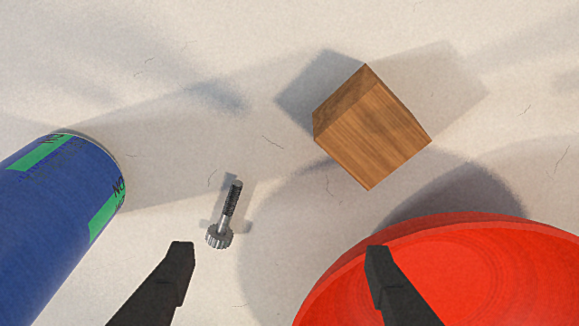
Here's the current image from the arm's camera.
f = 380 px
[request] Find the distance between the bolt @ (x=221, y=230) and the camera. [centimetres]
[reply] 20.2
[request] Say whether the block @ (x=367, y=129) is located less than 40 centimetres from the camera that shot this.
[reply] Yes.
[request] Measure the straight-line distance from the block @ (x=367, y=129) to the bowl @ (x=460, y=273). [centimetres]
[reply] 12.1
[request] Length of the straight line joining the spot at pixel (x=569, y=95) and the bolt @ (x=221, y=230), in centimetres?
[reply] 17.7
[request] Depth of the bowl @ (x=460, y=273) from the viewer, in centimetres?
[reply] 21.7
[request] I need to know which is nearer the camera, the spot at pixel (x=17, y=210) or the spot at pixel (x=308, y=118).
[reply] spot at pixel (x=17, y=210)
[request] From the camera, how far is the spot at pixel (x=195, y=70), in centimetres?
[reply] 17.4
